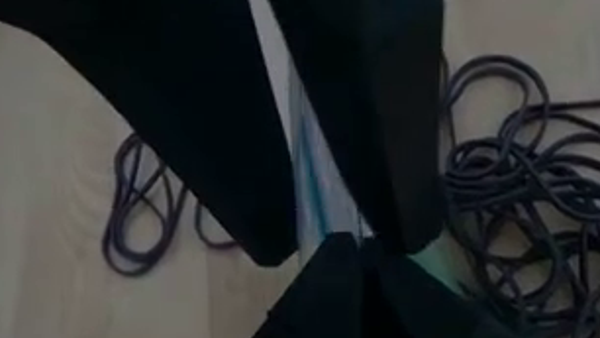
In this image, which is closer: the spot at 14,264 or the spot at 240,87?
Closer: the spot at 240,87
Range to the spot at 455,83?
Roughly 0.286 m from the viewpoint.
distance camera the spot at 83,138
0.309 m from the camera.
